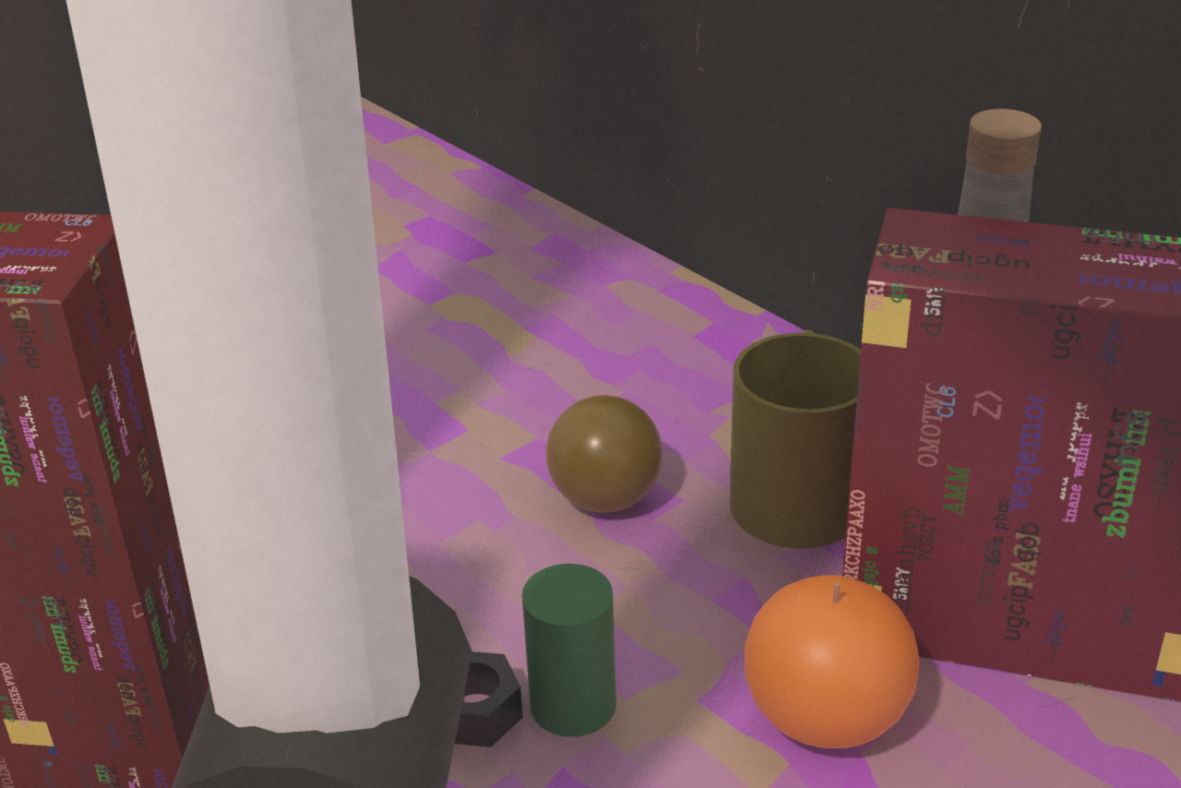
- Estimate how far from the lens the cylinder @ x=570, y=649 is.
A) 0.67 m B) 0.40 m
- A) 0.67 m
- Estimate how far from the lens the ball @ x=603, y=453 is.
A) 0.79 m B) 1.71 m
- A) 0.79 m
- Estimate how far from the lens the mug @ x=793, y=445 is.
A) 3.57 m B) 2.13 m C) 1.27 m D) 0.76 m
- D) 0.76 m
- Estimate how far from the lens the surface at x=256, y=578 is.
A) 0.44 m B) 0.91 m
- A) 0.44 m
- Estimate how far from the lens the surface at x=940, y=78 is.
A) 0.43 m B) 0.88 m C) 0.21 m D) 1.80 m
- B) 0.88 m
